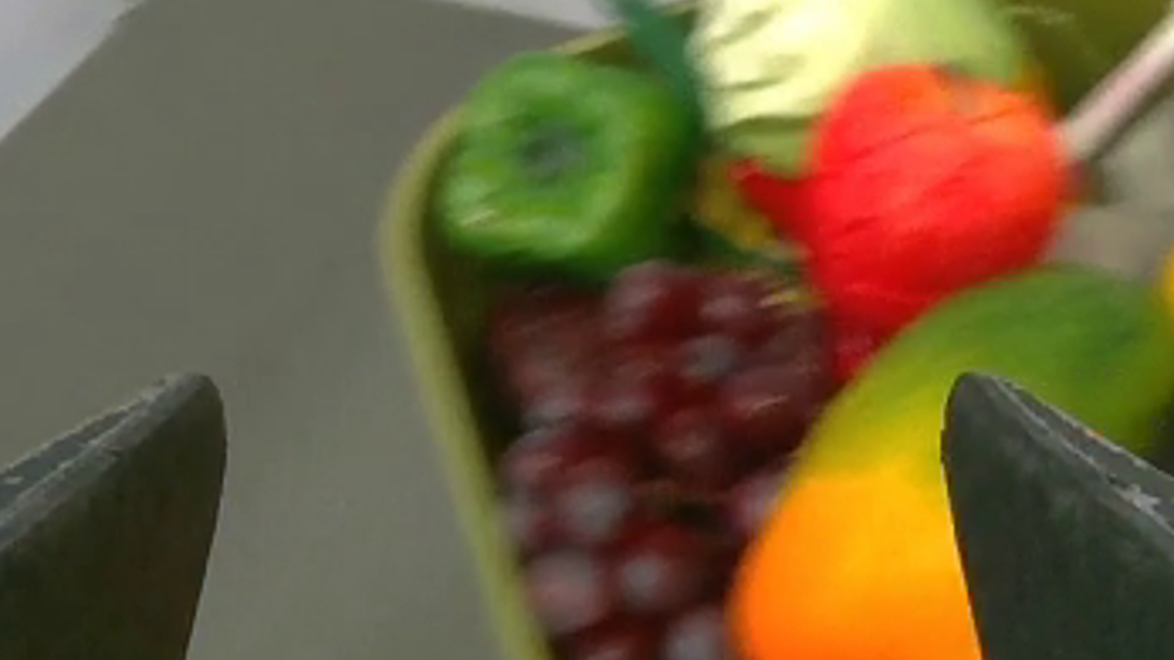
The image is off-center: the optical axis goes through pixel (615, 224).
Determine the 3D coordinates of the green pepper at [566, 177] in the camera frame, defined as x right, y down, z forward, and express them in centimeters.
-1.5, -1.4, 40.6
